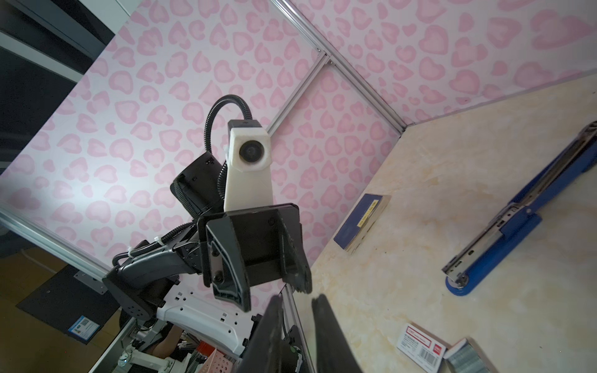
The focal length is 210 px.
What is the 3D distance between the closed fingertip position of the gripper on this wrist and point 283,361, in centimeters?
49.1

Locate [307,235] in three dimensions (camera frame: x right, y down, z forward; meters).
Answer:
(0.044, 0.179, 0.826)

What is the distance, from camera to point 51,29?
1.871 metres

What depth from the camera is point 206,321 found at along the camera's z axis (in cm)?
43.1

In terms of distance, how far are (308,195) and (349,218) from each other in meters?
0.184

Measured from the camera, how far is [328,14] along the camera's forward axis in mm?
655

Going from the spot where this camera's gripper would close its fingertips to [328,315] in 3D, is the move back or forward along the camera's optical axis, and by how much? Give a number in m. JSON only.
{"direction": "back", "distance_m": 0.017}

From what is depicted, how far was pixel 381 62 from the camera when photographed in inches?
26.24

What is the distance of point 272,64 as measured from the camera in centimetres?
75.0

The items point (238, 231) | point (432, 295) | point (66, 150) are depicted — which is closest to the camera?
point (238, 231)

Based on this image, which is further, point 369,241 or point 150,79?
point 150,79

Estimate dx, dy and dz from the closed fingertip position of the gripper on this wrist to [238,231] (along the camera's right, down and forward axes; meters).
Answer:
(-0.053, -0.013, 0.098)

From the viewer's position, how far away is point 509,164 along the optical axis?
1.217 feet

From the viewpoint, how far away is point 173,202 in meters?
0.728

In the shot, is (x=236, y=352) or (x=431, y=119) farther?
(x=431, y=119)

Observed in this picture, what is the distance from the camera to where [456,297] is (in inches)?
12.41

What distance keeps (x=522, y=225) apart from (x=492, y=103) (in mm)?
344

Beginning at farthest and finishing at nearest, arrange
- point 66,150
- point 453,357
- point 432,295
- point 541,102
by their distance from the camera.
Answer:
point 66,150
point 541,102
point 432,295
point 453,357

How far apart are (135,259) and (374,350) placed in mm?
449

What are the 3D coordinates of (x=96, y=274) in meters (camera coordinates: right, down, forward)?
(-0.643, 0.261, 0.668)

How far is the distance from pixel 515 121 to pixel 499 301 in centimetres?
34.3

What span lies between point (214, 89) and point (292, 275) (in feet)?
2.406

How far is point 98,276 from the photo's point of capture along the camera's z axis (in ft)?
2.189

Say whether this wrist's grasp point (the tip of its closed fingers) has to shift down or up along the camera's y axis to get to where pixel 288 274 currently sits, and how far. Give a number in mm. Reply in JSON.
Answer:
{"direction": "down", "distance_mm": 20}

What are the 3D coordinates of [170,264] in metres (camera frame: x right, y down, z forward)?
(-0.199, 0.113, 0.328)

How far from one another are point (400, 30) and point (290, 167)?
0.497 m

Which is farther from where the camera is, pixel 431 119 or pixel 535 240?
pixel 431 119
